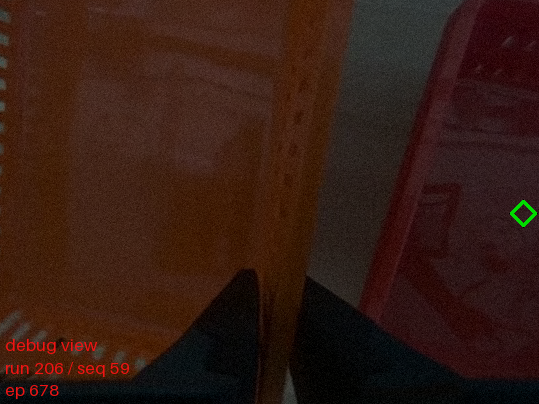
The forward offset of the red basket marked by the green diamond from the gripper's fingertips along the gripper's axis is 7.9 cm.
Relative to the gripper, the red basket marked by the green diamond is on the right.
